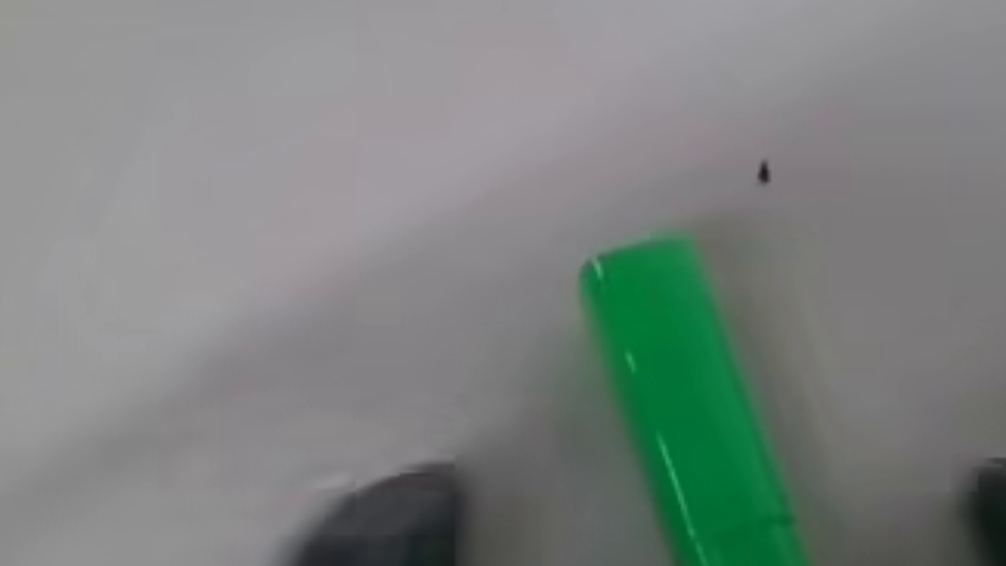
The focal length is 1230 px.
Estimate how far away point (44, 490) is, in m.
0.112
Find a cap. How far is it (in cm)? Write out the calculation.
Pixel: (691, 431)
Endpoints: (639, 456), (756, 414)
Size in the image = sqrt((756 - 639)**2 + (456 - 414)**2) = 124 px
Physical size ~ 1.0 cm
Distance from the camera = focal length * physical size / size in the image = 1230 * 1.0 / 124 = 9.9 cm
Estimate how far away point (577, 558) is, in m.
0.107
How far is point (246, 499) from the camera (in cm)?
11.1
